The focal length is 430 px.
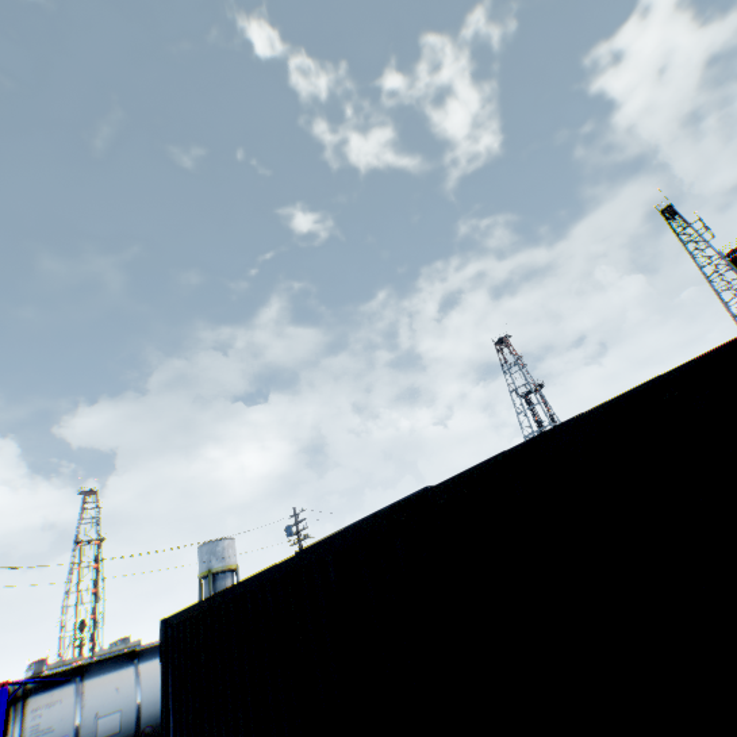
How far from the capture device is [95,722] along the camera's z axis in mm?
12861

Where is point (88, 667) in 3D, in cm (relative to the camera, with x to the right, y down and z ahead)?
(-842, 965, 1382)

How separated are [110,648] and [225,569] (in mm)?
46344

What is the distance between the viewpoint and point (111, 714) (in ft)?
43.1

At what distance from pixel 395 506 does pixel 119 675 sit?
48.5 feet

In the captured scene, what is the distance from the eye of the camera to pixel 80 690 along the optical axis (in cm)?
1313

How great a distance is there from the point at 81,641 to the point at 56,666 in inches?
281

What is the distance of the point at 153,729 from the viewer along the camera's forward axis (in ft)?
44.7

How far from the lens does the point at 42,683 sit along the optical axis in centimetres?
1300

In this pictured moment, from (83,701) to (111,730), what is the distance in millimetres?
1186

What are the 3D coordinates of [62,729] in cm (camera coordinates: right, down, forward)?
(-825, 1035, 1244)

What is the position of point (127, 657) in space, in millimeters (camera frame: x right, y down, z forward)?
(-7569, 9802, 14388)

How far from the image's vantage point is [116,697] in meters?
13.4

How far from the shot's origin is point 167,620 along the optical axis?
852 centimetres

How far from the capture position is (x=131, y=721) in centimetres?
1333

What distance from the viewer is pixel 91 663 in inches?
553
